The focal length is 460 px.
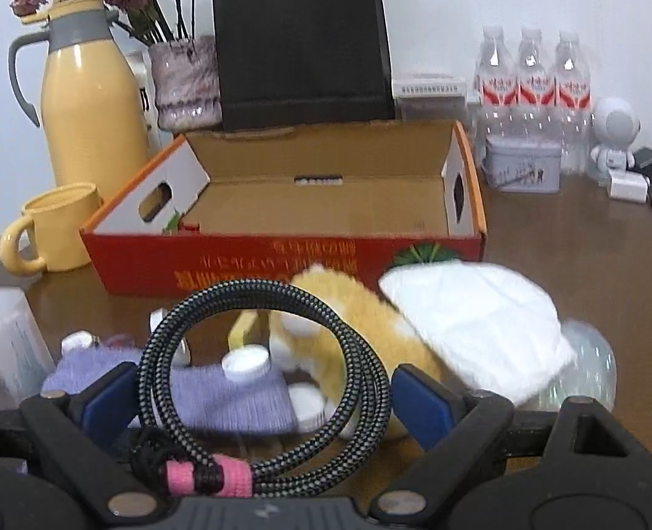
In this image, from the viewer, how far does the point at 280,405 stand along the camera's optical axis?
22.5 cm

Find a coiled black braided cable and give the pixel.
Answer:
(265, 370)

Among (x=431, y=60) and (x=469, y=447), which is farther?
(x=431, y=60)

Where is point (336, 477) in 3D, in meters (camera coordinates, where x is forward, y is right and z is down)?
(0.110, 0.004, 0.055)

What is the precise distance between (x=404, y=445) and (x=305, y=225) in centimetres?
28.0

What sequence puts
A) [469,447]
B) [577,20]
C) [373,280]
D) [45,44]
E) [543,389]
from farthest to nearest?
[45,44] > [577,20] > [373,280] > [543,389] > [469,447]

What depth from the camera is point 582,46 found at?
0.572 meters

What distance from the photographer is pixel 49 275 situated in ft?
1.451

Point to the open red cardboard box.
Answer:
(289, 222)

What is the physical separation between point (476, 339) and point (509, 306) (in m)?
0.033

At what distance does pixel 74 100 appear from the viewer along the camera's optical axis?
18.57 inches

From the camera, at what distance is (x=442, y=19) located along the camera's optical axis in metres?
0.614

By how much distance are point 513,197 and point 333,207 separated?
25.7cm

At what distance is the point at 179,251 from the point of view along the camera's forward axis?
34.6cm

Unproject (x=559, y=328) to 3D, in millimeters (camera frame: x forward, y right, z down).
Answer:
(209, 118, 31)

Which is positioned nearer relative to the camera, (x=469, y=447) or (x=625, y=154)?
(x=469, y=447)

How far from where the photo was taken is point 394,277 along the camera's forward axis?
0.261 m

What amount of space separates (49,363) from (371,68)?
520 millimetres

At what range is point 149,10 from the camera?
580 millimetres
